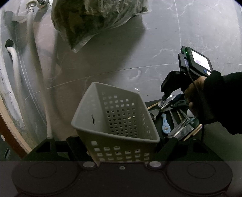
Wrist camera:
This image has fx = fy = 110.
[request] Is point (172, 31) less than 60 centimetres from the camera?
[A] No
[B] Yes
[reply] [B]
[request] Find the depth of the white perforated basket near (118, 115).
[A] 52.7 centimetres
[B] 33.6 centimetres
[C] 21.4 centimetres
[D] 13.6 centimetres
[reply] [C]
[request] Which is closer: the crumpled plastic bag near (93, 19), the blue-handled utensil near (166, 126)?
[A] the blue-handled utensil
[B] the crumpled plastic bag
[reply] [B]
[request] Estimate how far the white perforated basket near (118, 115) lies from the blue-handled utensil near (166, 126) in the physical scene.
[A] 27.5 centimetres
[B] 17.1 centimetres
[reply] [B]
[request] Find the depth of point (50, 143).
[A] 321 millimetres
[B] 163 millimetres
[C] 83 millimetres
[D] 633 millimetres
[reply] [C]
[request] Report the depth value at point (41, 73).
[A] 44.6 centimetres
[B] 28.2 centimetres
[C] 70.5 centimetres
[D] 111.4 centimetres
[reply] [B]
